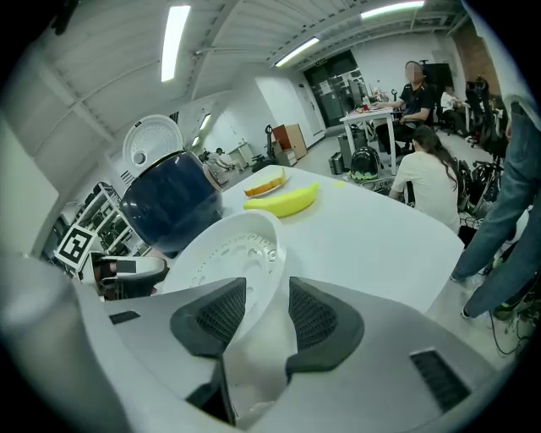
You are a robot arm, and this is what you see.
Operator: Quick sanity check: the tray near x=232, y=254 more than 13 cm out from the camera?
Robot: Yes
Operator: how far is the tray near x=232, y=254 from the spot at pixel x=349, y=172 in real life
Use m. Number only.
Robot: 1.856
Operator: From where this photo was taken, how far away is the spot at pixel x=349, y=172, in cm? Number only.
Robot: 150.1
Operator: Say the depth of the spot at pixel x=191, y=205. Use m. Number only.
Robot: 0.272
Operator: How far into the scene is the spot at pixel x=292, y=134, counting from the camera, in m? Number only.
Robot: 2.870
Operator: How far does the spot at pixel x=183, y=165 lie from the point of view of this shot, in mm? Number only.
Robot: 259
